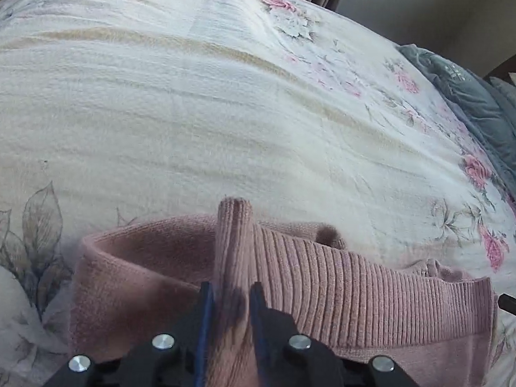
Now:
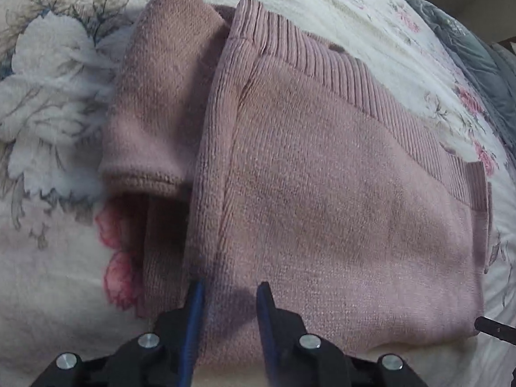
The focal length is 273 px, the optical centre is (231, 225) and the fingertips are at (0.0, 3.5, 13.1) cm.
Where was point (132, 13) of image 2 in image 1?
[68, 253]
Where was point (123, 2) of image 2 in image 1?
[56, 233]
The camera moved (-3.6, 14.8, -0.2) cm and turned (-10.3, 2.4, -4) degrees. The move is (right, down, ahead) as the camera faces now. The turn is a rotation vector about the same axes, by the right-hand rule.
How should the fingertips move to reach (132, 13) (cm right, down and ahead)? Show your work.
Same point in image 1: (68, 253)
Lens distortion: too large to triangulate
Depth ≈ 15.4 cm
Right of the camera ≈ -7.7 cm
Down from the camera ≈ -16.4 cm
Offset = (right, down, depth) − fingertips = (-7.7, -16.4, 15.4) − (0.0, 3.5, 13.1) = (-7.7, -19.9, 2.3) cm
Between the fingers? no
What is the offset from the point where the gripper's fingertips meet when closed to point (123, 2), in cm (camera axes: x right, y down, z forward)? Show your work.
Same point in image 1: (56, 233)
Lens distortion: too large to triangulate
Depth ≈ 15.1 cm
Right of the camera ≈ -8.7 cm
Down from the camera ≈ -17.9 cm
Offset = (right, down, depth) − fingertips = (-8.7, -17.9, 15.1) − (0.0, 3.5, 13.1) = (-8.7, -21.4, 2.0) cm
Between the fingers? no
